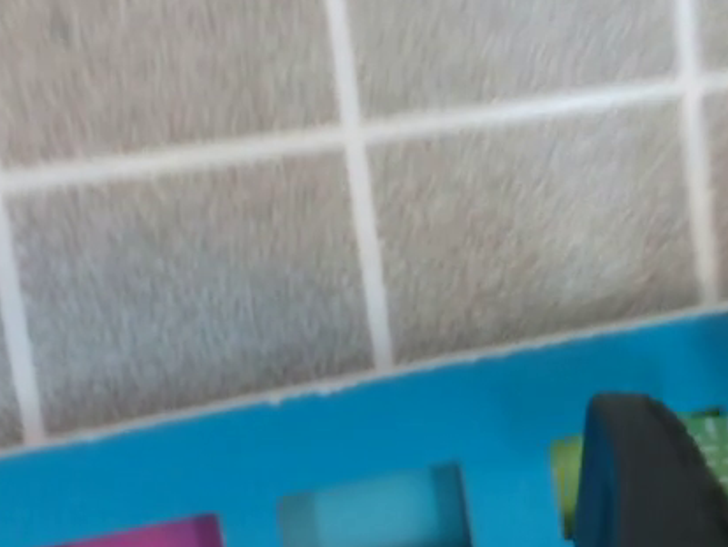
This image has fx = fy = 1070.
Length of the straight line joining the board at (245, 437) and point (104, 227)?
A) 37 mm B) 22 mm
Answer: A
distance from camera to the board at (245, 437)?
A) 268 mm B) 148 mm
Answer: B
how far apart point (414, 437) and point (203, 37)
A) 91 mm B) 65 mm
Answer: B
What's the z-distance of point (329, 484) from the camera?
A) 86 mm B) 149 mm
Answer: B
